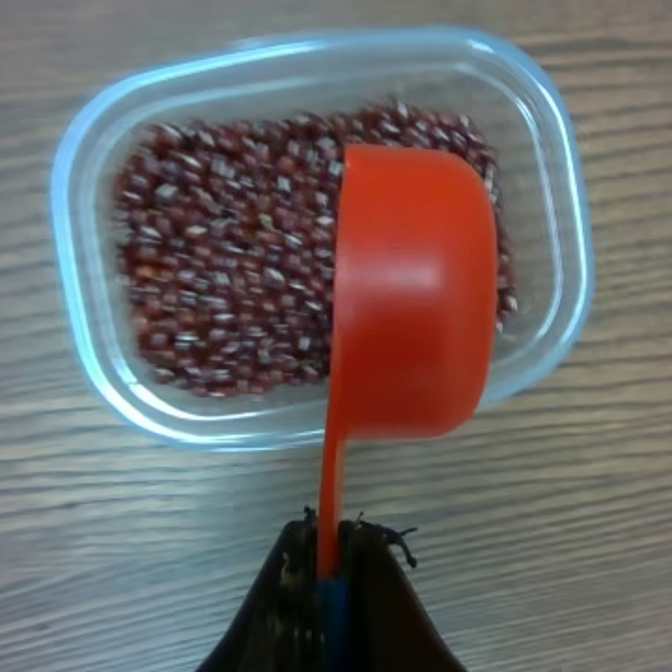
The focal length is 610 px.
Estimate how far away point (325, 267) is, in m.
0.210
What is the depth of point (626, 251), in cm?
26.3
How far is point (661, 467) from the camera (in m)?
0.266
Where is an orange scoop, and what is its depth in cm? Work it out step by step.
Pixel: (417, 245)
Opposite edges: (330, 360), (487, 371)
Apparent size = √((487 − 330)² + (371 − 360)²) = 157 px
Actual size ≈ 2.8 cm
Distance from the camera = focal length × actual size / apparent size = 610 × 2.8 / 157 = 10.9 cm
